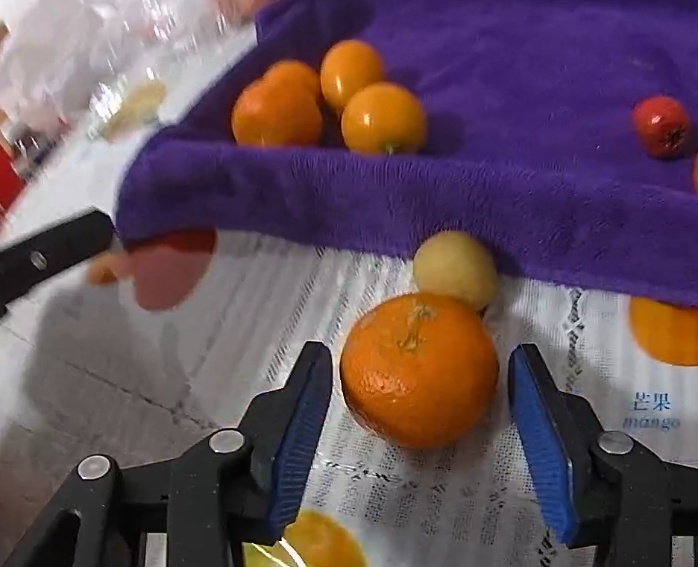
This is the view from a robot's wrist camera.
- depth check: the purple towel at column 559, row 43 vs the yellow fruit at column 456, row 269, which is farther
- The purple towel is further.
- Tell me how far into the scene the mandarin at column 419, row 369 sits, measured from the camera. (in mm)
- It's roughly 103mm from the lens.
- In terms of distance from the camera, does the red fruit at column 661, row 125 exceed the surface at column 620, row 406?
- yes
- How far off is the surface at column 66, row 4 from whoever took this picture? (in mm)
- It's about 407mm away.
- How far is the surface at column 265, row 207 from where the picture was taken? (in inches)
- Roughly 7.0in from the viewpoint.
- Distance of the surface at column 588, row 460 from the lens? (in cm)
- Approximately 7.0cm.
